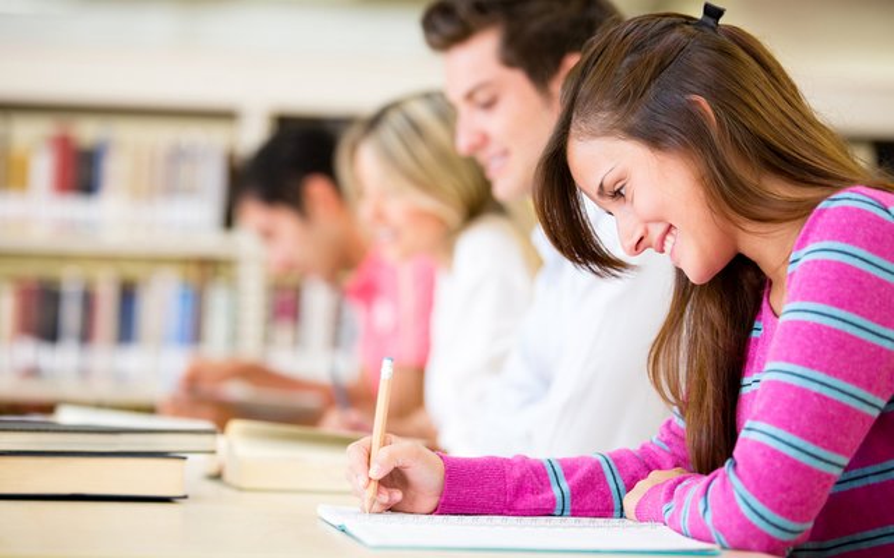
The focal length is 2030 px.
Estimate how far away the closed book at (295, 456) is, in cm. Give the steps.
Edges: (217, 451), (346, 465)
Actual span: about 12.0 cm
Span in the image = sqrt((346 - 217)^2 + (465 - 451)^2) = 130 px
Depth = focal length * actual span / span in the image = 2030 * 12.0 / 130 = 187.4 cm
